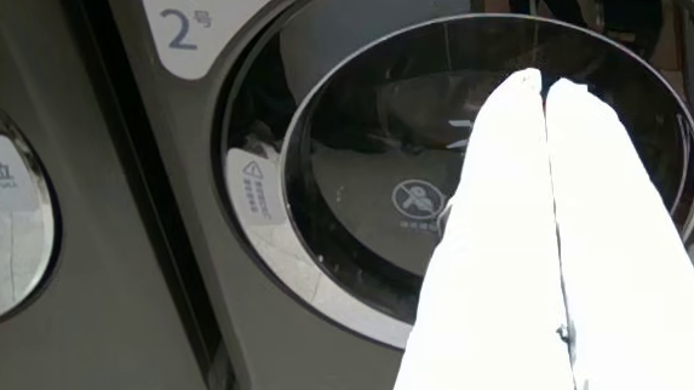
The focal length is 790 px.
Prompt: Is it the surface at (119, 242) or the surface at (154, 66) that's farther from the camera?
Response: surface at (119, 242)

Prompt: does the surface at (39, 211) sit closer to the lens than the surface at (145, 91) does
Return a boolean.
Response: false

Prompt: For this photo, is the surface at (395, 326) or the surface at (551, 40) closer to the camera?
Response: surface at (551, 40)

Prompt: What depth would a depth sensor at the camera report for the surface at (230, 91)? (in metres) Digits only.
Response: 0.747

